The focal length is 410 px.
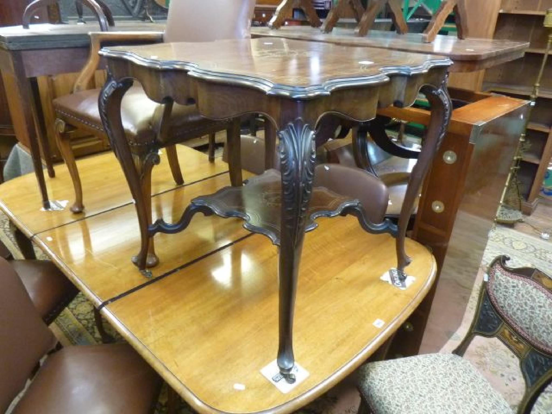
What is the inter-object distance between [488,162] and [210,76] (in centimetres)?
94

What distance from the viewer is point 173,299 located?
1.04 m

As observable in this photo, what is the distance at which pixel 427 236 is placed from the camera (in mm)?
1274

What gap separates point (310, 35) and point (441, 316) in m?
1.10

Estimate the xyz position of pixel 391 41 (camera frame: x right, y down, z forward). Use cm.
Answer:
(38, -54, 134)

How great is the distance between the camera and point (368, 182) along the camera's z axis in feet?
4.41

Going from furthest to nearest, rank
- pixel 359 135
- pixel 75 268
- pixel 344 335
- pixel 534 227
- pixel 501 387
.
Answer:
pixel 534 227 → pixel 359 135 → pixel 501 387 → pixel 75 268 → pixel 344 335

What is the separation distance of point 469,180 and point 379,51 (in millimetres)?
444

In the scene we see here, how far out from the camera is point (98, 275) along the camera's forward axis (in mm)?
1122

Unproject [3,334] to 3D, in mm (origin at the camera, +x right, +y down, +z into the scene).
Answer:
(-565, 265, 852)

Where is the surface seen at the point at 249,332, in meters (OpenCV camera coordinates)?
(-0.06, 0.29, 0.95)

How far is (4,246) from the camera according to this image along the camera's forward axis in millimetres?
1407

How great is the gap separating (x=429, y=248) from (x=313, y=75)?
815 mm

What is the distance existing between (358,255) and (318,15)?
9.18 feet

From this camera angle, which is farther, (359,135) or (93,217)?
(359,135)

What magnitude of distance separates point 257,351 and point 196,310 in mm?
199

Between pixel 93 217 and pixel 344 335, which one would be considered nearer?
pixel 344 335

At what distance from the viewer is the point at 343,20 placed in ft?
9.02

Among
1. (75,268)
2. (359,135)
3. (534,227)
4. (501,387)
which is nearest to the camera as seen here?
(75,268)

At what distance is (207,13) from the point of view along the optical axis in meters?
1.48

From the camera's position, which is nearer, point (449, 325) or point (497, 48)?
point (497, 48)

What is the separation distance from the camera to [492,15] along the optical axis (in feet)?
7.37

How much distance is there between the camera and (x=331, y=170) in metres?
1.41
